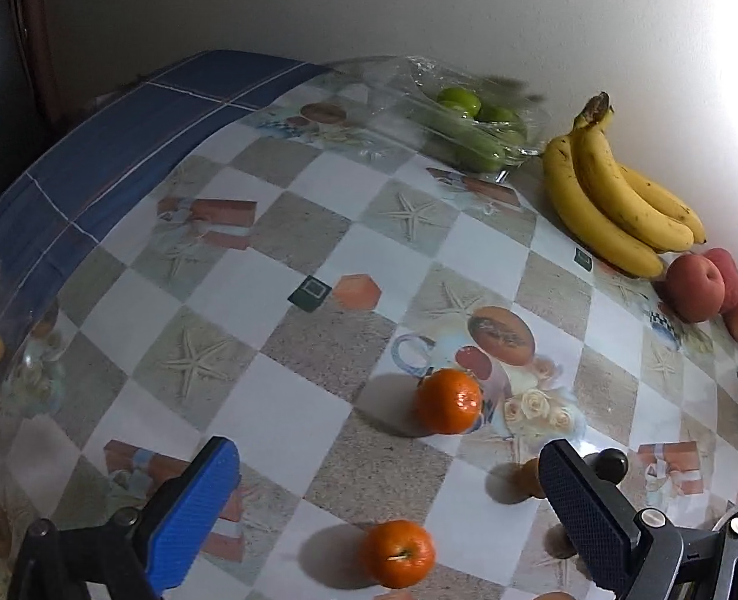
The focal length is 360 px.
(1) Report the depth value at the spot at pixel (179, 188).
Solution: 11.0 inches or so.
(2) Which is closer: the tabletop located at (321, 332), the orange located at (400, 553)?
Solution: The orange is nearer.
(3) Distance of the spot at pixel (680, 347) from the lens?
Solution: About 10.2 inches from the camera.
